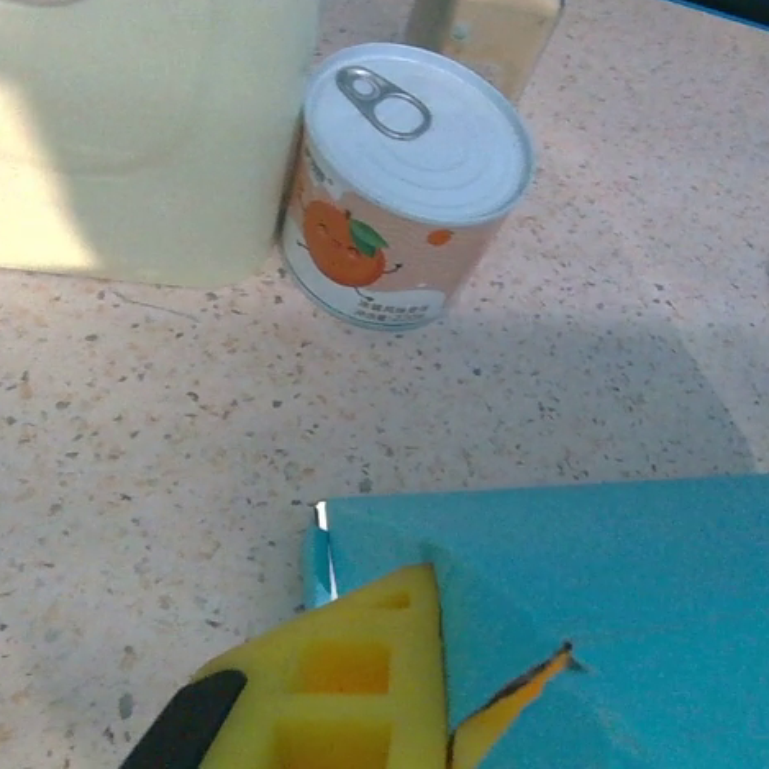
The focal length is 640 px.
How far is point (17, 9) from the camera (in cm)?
12.5
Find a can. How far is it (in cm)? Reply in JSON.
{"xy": [405, 186], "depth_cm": 18.7}
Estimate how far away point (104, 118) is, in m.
0.15
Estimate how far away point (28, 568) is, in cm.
16.3
